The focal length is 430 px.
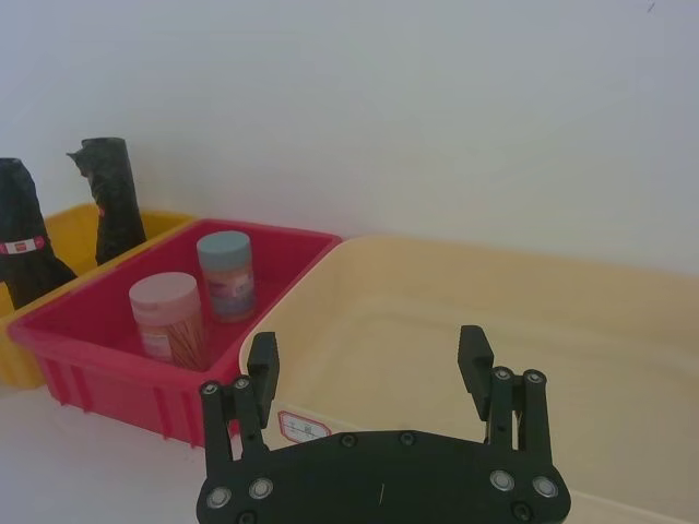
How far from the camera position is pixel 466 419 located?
321 mm

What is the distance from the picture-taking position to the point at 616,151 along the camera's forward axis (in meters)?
0.328

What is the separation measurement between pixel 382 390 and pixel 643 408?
0.646 feet

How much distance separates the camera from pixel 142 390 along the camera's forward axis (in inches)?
11.23

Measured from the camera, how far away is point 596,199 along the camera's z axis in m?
0.352

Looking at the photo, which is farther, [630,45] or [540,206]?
[540,206]

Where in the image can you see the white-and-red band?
(21, 246)

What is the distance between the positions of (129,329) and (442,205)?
0.318 metres

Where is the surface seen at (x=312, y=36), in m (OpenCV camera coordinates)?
(-0.029, -0.193, 0.365)

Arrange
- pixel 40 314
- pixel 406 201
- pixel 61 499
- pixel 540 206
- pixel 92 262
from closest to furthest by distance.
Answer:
pixel 61 499, pixel 40 314, pixel 540 206, pixel 406 201, pixel 92 262

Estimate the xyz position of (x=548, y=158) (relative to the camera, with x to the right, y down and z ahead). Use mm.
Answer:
(165, -85, 349)

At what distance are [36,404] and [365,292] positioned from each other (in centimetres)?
29.7

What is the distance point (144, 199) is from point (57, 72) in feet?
0.557

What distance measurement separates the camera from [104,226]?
1.517ft

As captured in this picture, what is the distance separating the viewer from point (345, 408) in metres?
0.334

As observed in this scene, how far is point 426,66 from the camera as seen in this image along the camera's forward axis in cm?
34.2

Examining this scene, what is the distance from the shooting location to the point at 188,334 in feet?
1.093

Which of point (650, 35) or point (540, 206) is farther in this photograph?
point (540, 206)
